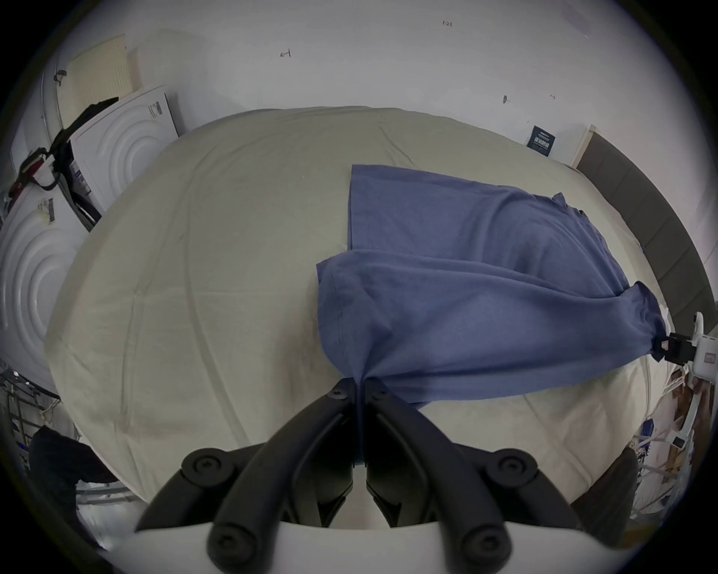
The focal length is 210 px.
the spot at 284,361 or the spot at 209,219 in front:
spot at 284,361
spatial distance the spot at 197,298 to the spot at 284,361 (millimetres):
122
the spot at 498,426 depth estimate (millimetres):
135
the spot at 383,426 depth (millimetres):
69
